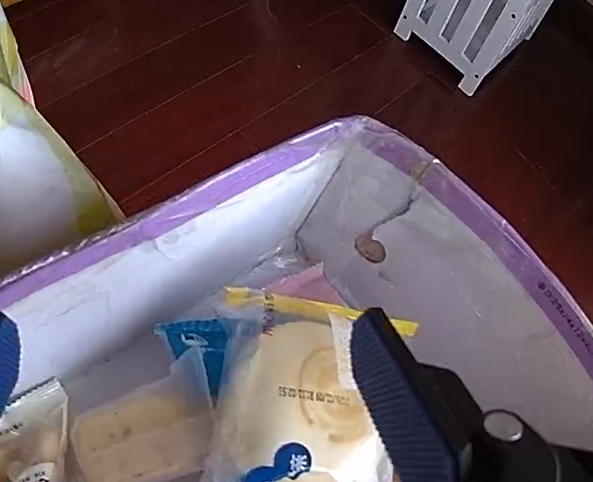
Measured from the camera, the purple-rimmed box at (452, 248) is 22 cm away.
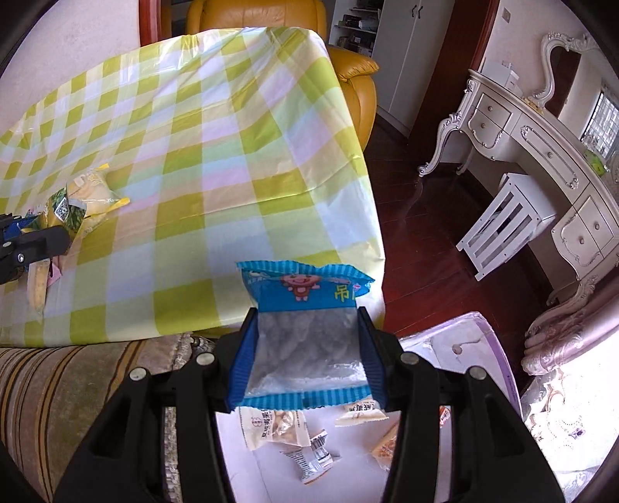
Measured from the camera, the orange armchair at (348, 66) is 81 cm away.
